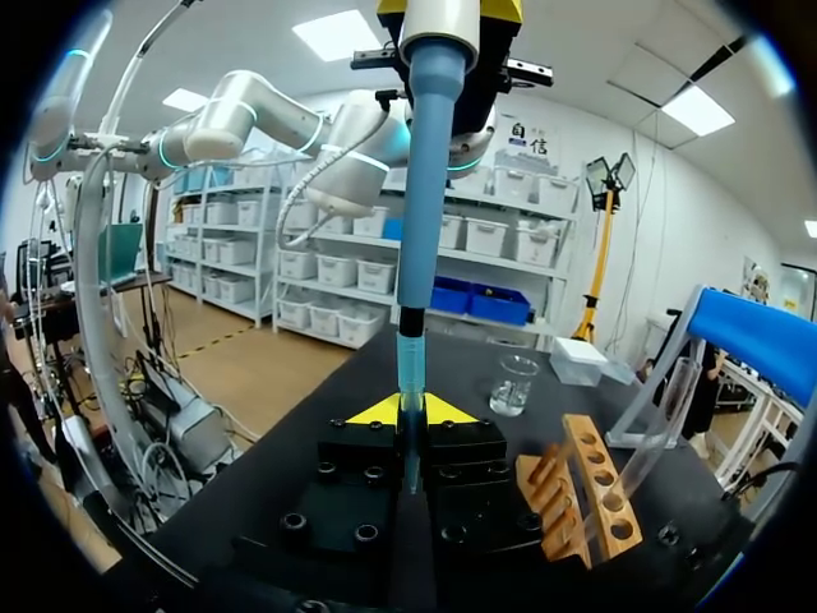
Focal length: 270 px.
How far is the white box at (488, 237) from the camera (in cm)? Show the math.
Real span ≈ 24.6 cm
Edges: (467, 234), (503, 240)
Span in pixels = √((503 − 467)² + (240 − 234)²) = 36 px
Distance = focal length × real span / span in pixels = 270 × 24.6 / 36 = 184.5 cm
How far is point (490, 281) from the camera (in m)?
2.32
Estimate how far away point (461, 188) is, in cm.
180.7
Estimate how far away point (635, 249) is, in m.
1.86
